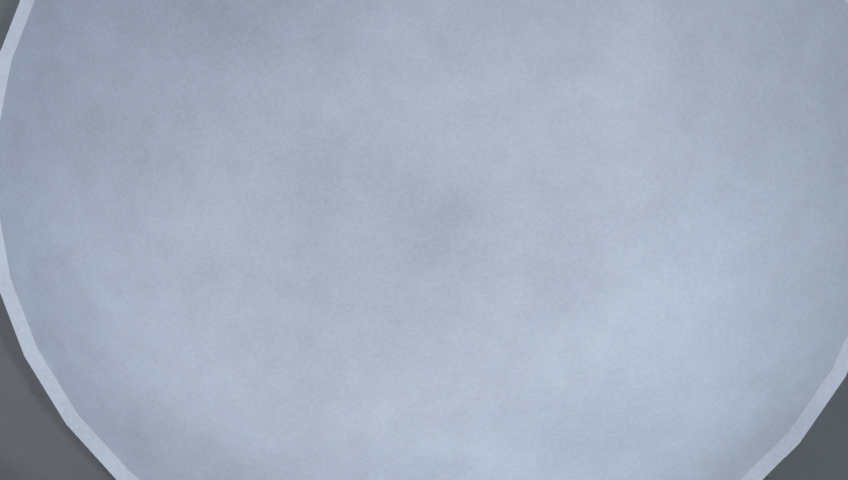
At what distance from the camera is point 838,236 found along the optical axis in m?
0.402

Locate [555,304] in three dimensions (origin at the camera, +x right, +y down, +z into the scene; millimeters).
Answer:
(30, 15, 435)

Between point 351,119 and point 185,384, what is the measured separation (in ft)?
0.255

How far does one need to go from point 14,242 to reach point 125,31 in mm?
63

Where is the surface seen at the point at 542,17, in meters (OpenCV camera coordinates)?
(0.028, -0.053, 0.452)

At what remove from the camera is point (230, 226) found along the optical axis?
44.0 cm

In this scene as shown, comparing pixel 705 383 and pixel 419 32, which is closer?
pixel 705 383

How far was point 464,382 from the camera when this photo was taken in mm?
430

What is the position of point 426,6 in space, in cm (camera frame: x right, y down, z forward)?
(0.1, -5.6, 45.4)

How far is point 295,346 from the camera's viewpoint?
1.417 feet

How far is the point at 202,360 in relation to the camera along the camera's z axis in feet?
1.385

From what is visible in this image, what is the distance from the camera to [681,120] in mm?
440

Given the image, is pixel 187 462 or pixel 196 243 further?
pixel 196 243

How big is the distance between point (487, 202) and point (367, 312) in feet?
0.127

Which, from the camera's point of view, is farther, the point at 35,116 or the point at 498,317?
the point at 498,317

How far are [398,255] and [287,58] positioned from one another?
5.5 cm

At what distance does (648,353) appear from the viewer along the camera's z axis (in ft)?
1.397

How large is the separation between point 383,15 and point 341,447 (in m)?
0.107

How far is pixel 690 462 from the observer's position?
0.397 meters

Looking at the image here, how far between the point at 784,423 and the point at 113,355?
143 mm

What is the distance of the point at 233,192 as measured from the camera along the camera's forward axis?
17.41 inches
